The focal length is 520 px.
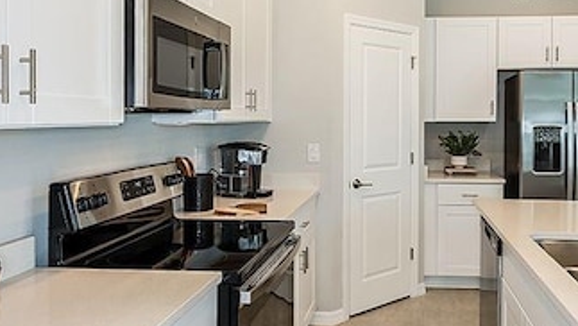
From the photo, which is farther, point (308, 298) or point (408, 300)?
point (408, 300)

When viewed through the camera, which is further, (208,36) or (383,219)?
(383,219)

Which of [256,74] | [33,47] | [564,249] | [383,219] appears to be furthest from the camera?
[383,219]

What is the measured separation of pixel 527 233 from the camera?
1.97m

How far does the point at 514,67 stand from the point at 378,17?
4.57ft

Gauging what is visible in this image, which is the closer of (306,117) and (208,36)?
(208,36)

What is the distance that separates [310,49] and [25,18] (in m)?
2.34

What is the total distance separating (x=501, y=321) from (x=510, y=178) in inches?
84.6

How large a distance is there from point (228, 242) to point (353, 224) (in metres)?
1.65

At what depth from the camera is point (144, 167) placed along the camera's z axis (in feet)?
7.60

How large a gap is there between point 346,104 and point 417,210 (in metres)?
1.08

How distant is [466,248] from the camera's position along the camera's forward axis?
4.08 m

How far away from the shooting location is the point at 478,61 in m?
4.14

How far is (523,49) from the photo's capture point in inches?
160

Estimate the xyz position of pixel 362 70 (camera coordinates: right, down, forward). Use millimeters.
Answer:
(512, -634, 3496)

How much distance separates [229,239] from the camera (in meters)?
2.07

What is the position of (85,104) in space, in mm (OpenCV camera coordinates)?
(-521, -157, 1446)

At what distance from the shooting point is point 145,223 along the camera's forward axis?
7.34 feet

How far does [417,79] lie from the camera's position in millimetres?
3796

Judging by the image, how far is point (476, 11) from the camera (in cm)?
445

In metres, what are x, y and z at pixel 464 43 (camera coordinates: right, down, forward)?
(1.48, -1.00, 4.14)

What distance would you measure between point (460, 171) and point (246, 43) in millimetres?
2313

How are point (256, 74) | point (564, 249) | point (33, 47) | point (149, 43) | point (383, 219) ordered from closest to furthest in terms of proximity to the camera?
point (33, 47) → point (149, 43) → point (564, 249) → point (256, 74) → point (383, 219)
